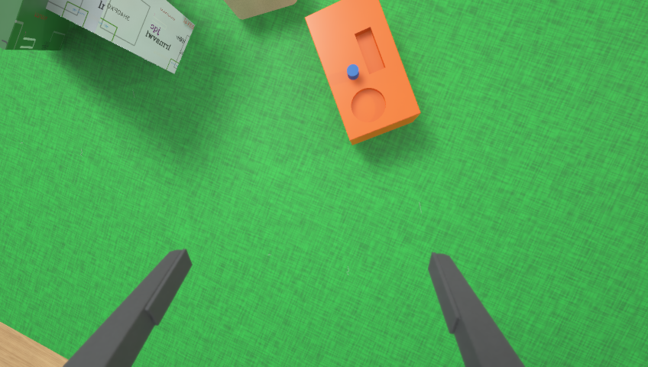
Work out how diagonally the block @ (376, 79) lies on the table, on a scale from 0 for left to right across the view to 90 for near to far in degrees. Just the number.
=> 70
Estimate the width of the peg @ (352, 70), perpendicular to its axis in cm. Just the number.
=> 1.1
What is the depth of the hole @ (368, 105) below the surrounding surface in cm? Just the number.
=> 0.5
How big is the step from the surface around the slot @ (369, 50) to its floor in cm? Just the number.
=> 0.7
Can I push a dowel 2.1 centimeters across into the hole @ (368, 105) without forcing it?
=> yes
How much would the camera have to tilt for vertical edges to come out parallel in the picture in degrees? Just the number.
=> 81
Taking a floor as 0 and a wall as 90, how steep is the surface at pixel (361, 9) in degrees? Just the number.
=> 0
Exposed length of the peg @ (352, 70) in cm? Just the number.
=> 1.1
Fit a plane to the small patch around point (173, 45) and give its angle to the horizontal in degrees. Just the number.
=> 90
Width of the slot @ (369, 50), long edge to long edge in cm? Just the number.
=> 1.6
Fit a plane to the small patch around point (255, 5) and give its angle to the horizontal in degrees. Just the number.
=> 90
